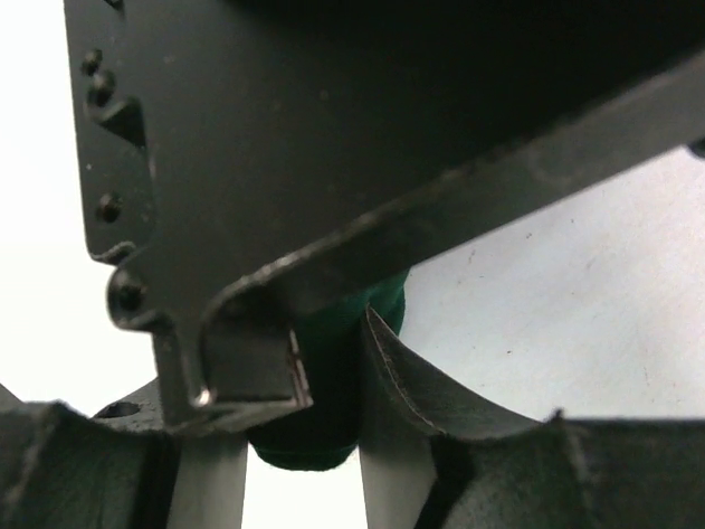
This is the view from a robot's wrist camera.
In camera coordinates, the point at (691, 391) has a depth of 8.0 inches.
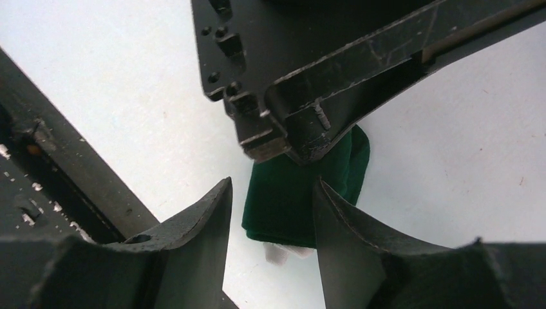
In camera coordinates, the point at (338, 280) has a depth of 3.4 inches.
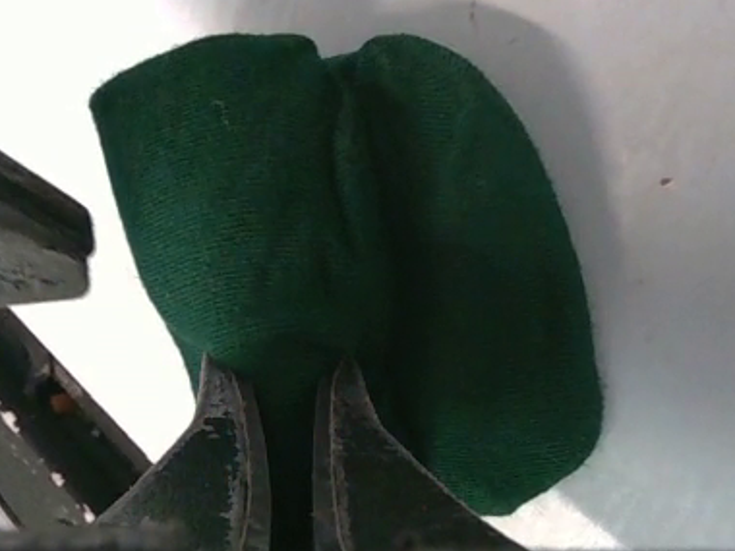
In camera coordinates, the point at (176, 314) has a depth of 5.1 inches.
